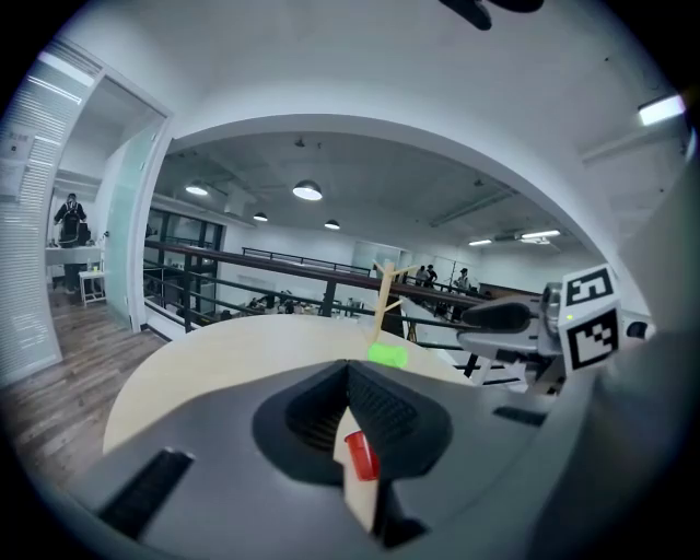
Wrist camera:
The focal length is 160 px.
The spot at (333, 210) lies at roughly 589.4 centimetres from the camera.
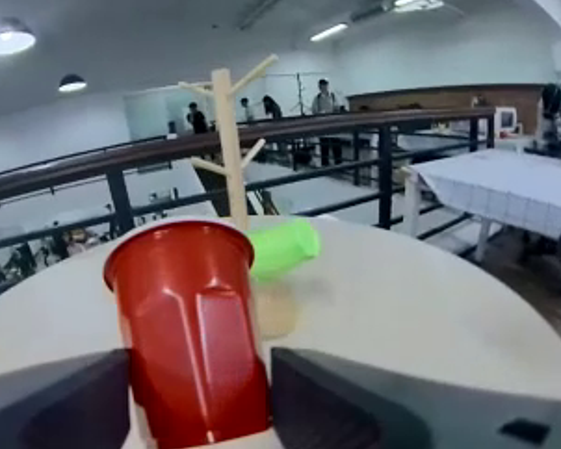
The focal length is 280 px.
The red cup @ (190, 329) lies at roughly 8.8 centimetres from the camera.
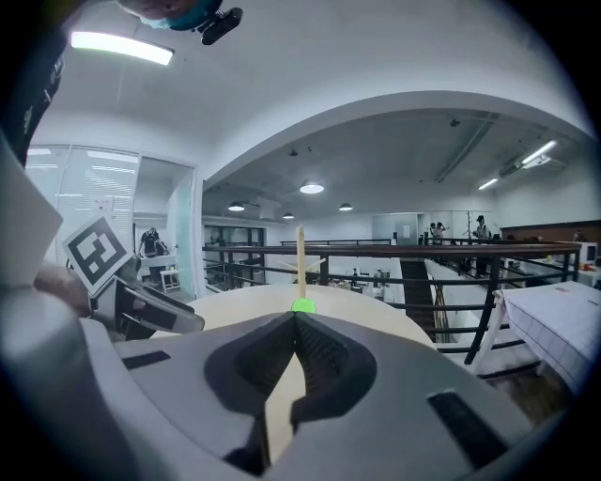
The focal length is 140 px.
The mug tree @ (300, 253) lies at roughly 39.9 centimetres from the camera.
